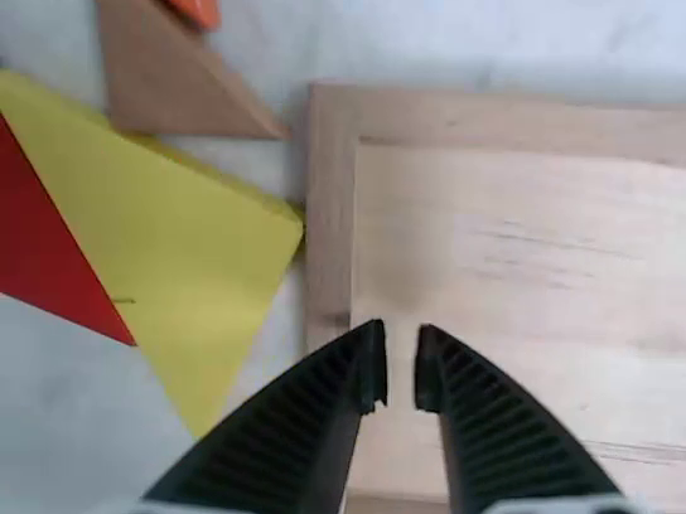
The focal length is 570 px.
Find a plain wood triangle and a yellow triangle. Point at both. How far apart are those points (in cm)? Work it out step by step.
Plain wood triangle: at (159, 78), depth ≈ 12.3 cm
Yellow triangle: at (177, 267), depth ≈ 14.1 cm
Gap across the image ≈ 4.1 cm
Depth gap = 14.1 - 12.3 = 1.8 cm
Distance = sqrt(gap across the image^2 + depth gap^2) = sqrt(4.1^2 + 1.8^2) = 4.5 cm
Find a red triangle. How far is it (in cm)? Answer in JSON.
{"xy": [46, 257], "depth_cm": 14.0}
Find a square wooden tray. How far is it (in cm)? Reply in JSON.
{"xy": [329, 199], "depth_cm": 13.2}
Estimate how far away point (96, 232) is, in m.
0.137
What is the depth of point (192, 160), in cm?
13.5
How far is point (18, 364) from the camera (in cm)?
16.0
